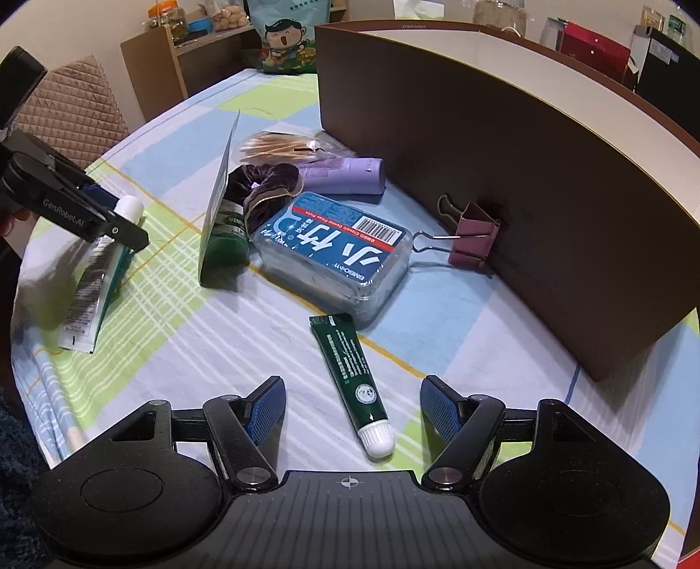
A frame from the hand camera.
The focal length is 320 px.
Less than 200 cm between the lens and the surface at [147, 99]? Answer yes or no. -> yes
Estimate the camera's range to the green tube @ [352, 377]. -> It's roughly 15.7 cm from the lens.
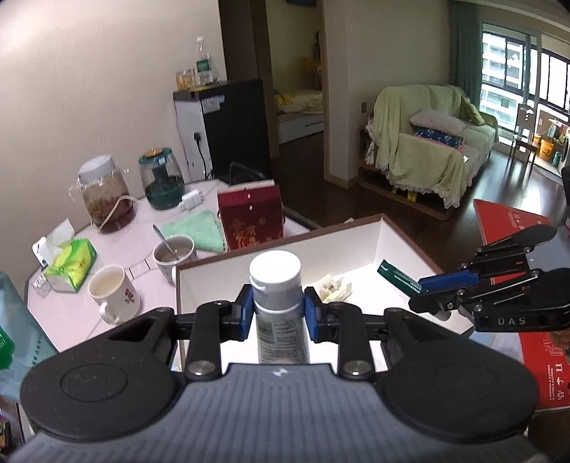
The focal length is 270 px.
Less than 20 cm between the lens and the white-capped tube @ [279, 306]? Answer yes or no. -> yes
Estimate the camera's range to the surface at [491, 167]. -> It's roughly 263.8 cm from the lens.
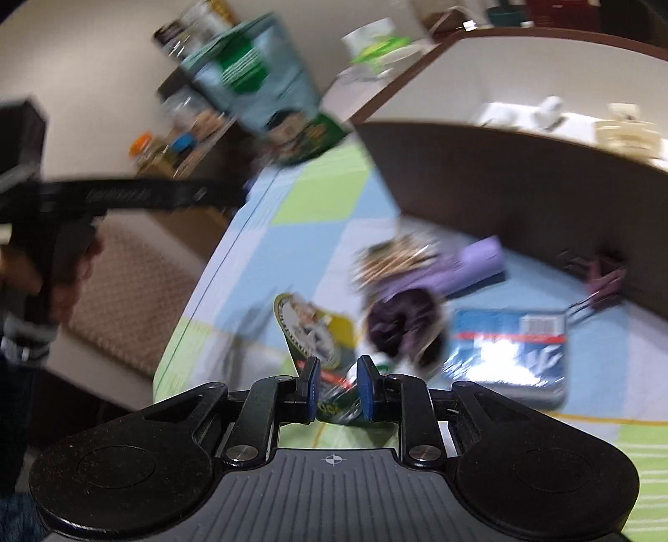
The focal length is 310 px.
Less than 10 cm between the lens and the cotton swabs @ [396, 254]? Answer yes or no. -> no
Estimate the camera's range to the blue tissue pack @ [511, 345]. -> It's roughly 16.5 cm from the lens.
